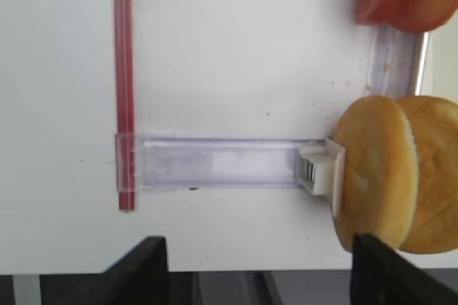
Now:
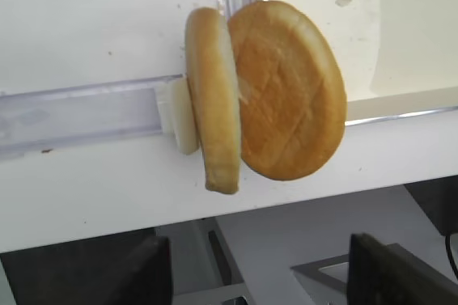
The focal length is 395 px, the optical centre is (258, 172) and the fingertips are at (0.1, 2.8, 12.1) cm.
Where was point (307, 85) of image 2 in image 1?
out of view
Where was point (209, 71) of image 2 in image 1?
[399, 157]
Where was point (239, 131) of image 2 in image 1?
[413, 212]
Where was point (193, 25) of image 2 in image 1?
[372, 110]
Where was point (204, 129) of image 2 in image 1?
[384, 205]
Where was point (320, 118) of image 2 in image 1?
out of view
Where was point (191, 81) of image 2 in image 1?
[358, 155]
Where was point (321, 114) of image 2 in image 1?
out of view
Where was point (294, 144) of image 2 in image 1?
[436, 224]
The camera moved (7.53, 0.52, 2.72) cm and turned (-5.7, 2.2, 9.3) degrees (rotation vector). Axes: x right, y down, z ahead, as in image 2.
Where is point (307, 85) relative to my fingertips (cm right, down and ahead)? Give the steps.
Same point in image 1: out of view, so can't triangulate
Estimated depth ≈ 18.6 cm
Right of the camera = (x − centre x) × depth ÷ focal length = (307 − 258) × 18.6 ÷ 395 = 2.3 cm
Down from the camera = (y − centre y) × depth ÷ focal length = (85 − 172) × 18.6 ÷ 395 = -4.1 cm
From the fingertips = (right, down, depth) − fingertips = (2.3, -4.1, 18.6) − (0.1, 2.8, 12.1) = (2.2, -6.9, 6.5) cm
Between the fingers? no
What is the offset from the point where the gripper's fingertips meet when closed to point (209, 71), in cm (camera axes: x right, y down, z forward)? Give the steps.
Same point in image 1: (399, 157)
Lens distortion: small
With the camera's turn undone = (399, 157) rotated by (5.7, -2.2, -9.3) degrees = (376, 97)
Shift in x = 376 − 209 = 167 px
Pixels from centre = 376 − 258 = 118 px
Depth = (focal length × move right − pixels from centre × move ahead) ÷ shift = (395 × 7.53 − 118 × 2.72) ÷ 167 = (2974.35 − 320.96) ÷ 167 = 2653.39 ÷ 167 = 15.9 cm
Right of the camera = (x − centre x) × depth ÷ focal length = (209 − 258) × 15.9 ÷ 395 = -2.0 cm
Down from the camera = (y − centre y) × depth ÷ focal length = (71 − 172) × 15.9 ÷ 395 = -4.1 cm
From the fingertips = (right, down, depth) − fingertips = (-2.0, -4.1, 15.9) − (0.1, 2.8, 12.1) = (-2.1, -6.9, 3.8) cm
Between the fingers? no
